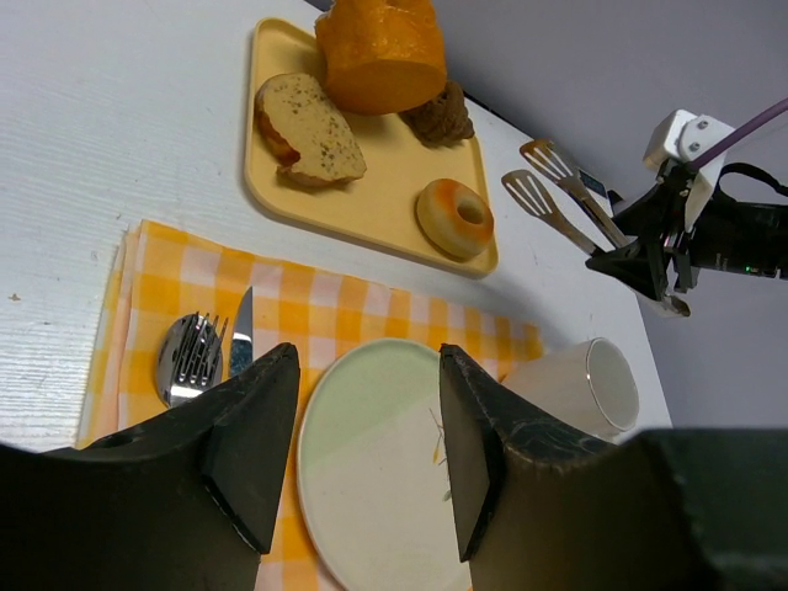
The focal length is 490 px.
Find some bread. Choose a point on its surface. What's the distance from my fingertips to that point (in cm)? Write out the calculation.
Where the fingertips would meet: at (367, 354), depth: about 14.9 cm
Bread: at (309, 127), depth: about 42.8 cm
Forward = object depth - fingertip depth = 42.8 - 14.9 = 27.9 cm
Right of the fingertips: about -6.1 cm
Down from the fingertips: about -17.0 cm
Total distance = sqrt(forward^2 + right^2 + down^2) = sqrt(27.9^2 + (-6.1)^2 + (-17.0)^2) = 33.2 cm
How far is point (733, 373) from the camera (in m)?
0.724
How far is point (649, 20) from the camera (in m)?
0.586
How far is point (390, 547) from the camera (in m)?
0.358
